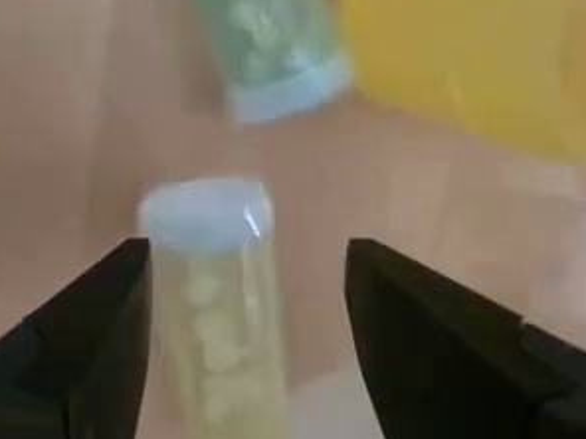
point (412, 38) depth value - 15.6 cm
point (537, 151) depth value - 18.5 cm
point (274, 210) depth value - 15.0 cm
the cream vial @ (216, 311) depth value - 14.0 cm
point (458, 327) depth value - 8.3 cm
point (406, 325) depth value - 8.8 cm
